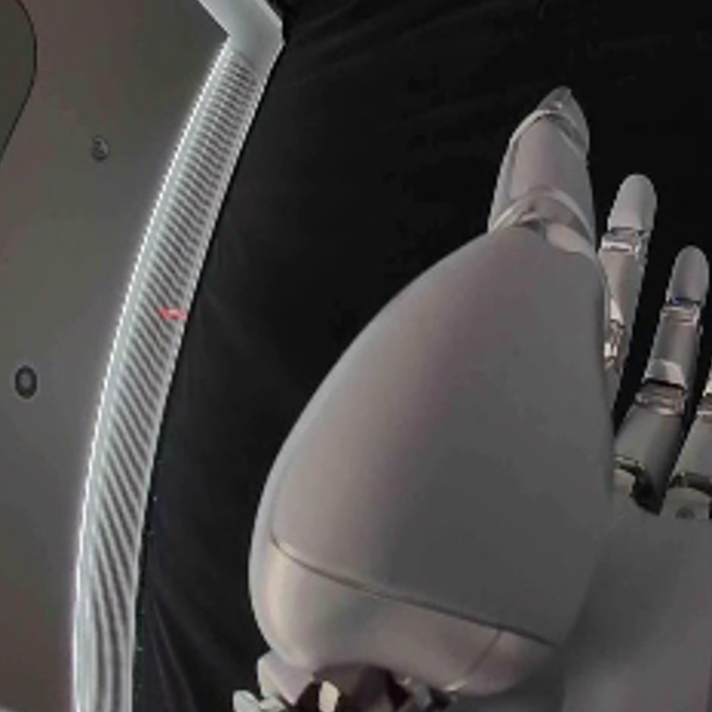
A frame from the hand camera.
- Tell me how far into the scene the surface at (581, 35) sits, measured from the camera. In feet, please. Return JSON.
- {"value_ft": 2.2}
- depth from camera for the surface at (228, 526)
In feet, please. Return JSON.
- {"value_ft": 3.8}
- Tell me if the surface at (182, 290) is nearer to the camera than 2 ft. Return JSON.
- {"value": false}
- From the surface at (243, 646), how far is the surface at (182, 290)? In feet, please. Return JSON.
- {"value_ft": 3.1}
